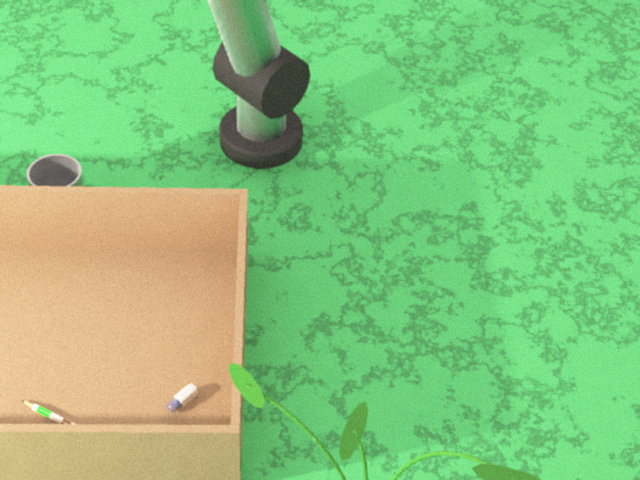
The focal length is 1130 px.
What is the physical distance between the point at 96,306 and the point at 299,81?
45.2 centimetres

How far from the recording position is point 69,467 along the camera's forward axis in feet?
4.377

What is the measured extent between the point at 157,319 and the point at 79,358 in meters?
0.119

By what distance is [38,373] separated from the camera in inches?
58.20

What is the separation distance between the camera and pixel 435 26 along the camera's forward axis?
6.715ft

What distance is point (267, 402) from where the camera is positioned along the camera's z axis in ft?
4.806

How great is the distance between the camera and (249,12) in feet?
5.090

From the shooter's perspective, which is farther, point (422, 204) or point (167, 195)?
point (422, 204)

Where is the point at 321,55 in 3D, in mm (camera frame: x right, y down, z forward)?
(3, -322, 1974)

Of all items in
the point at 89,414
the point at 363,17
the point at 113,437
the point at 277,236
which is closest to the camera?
the point at 113,437

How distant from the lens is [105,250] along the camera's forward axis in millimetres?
1633

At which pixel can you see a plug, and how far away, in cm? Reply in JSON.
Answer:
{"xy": [182, 398], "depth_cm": 144.2}

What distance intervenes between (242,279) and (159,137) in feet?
1.471

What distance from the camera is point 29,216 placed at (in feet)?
5.181

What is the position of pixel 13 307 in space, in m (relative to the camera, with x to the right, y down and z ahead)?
(-0.421, 0.093, 1.553)

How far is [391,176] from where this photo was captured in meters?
1.769

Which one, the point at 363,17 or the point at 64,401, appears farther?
the point at 363,17

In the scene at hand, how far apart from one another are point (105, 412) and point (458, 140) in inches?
29.15
